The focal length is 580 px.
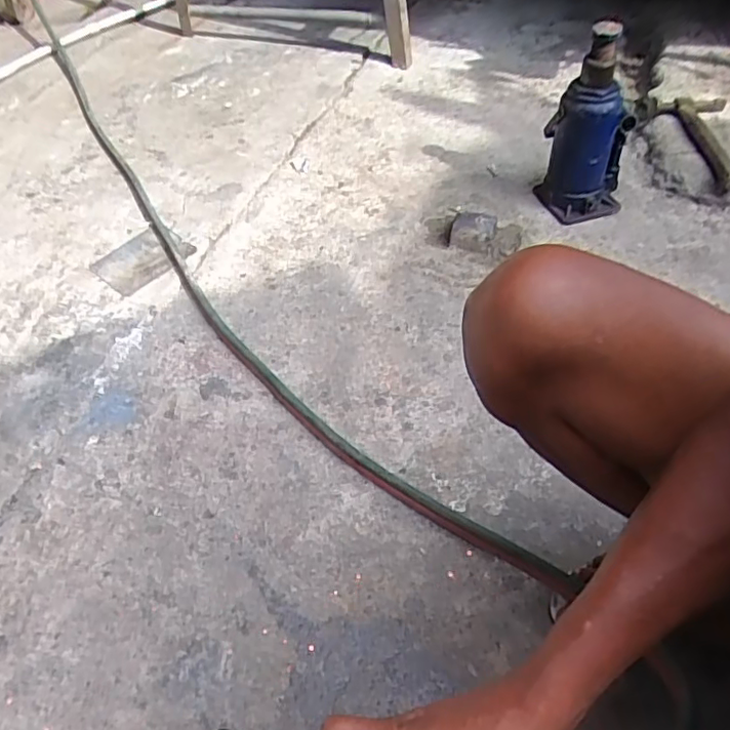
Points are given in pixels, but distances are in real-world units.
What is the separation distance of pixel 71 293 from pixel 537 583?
80.5 cm

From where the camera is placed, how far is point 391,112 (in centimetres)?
127.8

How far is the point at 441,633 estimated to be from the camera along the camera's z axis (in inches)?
22.88

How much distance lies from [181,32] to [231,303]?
3.909 ft

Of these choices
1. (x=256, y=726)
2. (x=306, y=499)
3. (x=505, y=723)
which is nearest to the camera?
(x=505, y=723)

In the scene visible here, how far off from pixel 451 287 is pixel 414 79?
738mm

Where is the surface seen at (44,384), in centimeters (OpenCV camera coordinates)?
(-45.3, 2.8, 80.8)

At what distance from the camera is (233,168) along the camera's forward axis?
1.137 metres

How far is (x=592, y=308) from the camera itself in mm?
365

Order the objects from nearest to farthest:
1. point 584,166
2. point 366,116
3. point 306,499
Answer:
point 306,499, point 584,166, point 366,116

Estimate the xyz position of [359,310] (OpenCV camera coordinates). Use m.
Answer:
(-0.009, -0.083, 0.882)

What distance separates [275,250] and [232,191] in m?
0.195

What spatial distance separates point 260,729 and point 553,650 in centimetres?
34.1

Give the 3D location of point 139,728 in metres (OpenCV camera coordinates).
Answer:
(-0.214, 0.345, 0.538)

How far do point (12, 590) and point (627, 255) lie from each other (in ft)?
3.164

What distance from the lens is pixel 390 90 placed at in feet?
4.466

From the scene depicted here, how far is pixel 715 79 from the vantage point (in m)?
1.189

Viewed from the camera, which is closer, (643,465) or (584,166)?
(643,465)

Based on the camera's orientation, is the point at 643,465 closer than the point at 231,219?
Yes

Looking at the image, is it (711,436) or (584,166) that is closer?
(711,436)

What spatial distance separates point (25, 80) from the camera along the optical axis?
1.470m

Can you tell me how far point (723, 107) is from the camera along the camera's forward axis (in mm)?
1133

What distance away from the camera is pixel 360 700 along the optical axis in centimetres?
54.6
